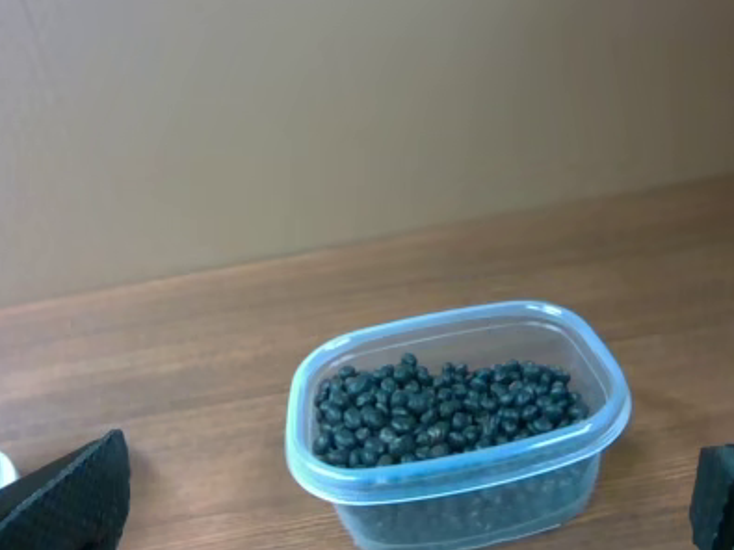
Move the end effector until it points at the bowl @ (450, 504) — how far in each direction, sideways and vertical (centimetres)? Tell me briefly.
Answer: 1.2 cm to the right and 13.6 cm down.
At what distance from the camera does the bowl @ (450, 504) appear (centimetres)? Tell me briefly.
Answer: I'd say 26.0 cm.
